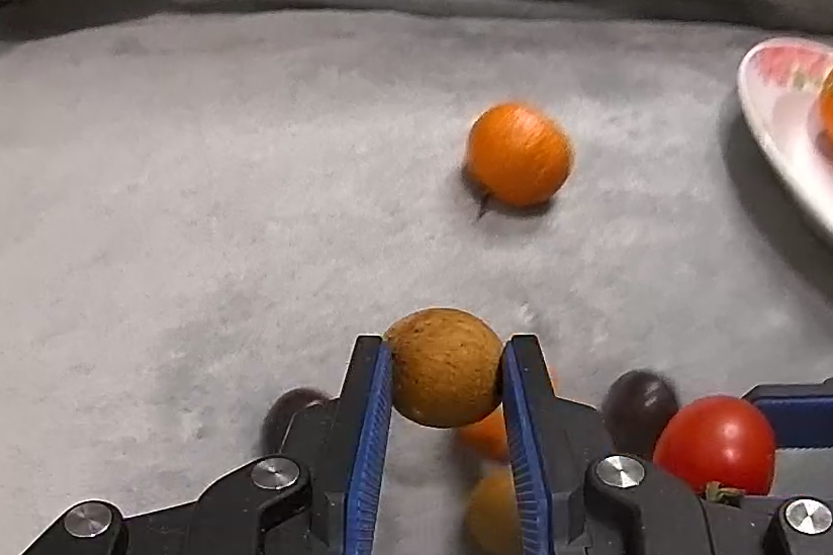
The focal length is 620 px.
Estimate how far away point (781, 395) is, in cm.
13.2
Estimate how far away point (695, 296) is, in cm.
20.5
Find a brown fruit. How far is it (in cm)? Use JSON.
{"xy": [445, 367], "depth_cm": 11.9}
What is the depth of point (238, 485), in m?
0.075
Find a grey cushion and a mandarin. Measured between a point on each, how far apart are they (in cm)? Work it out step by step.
Grey cushion: at (56, 230), depth ≈ 17.7 cm
Mandarin: at (521, 155), depth ≈ 20.4 cm
Offset in the image plane ≈ 15.7 cm
Depth offset = 20.4 - 17.7 = 2.7 cm
Total distance = sqrt(offset in the image plane^2 + depth offset^2) = sqrt(15.7^2 + 2.7^2) = 15.9 cm
